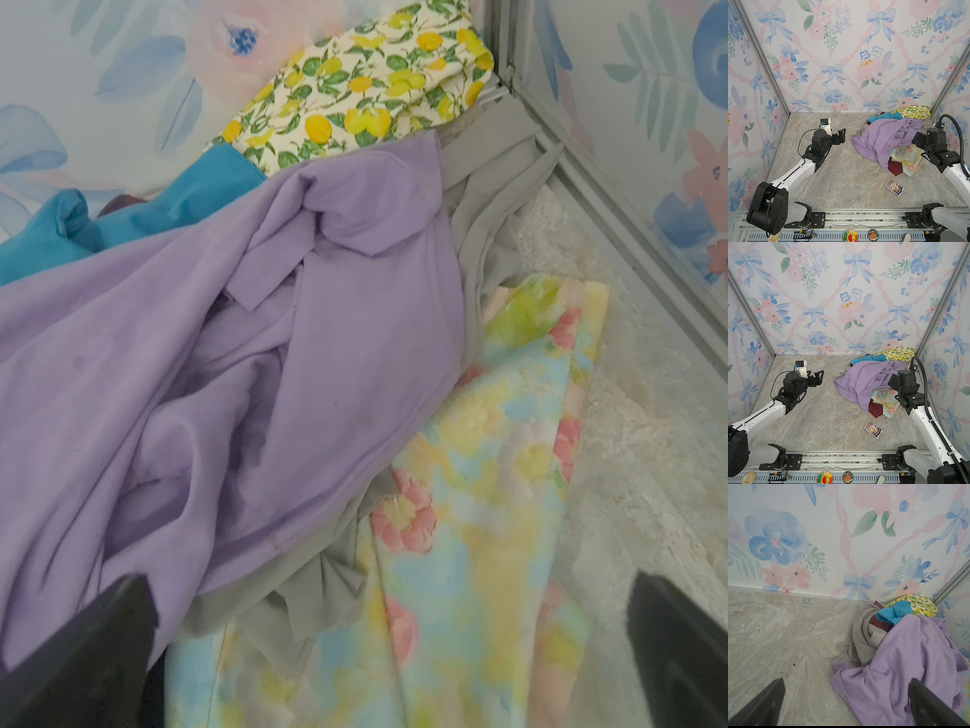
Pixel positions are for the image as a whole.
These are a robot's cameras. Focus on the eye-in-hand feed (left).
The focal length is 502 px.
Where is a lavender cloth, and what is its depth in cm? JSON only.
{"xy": [60, 411], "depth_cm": 24.4}
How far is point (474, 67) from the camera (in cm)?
45.6
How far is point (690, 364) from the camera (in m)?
0.340
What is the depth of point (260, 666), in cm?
26.5
